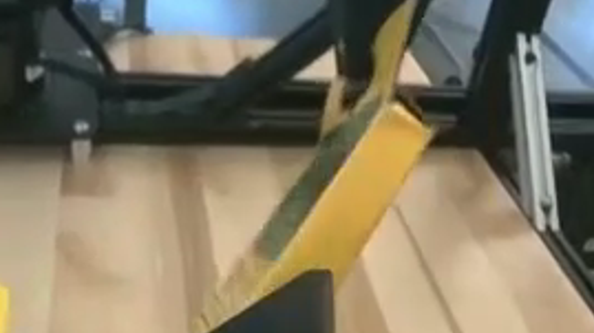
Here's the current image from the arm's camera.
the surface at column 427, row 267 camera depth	45.9 centimeters
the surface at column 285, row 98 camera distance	57.8 centimeters
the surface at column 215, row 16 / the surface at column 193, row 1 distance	14.1 centimeters
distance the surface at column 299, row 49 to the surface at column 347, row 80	36.9 centimeters
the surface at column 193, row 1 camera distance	275.0 centimeters
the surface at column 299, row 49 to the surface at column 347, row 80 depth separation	36.3 centimeters
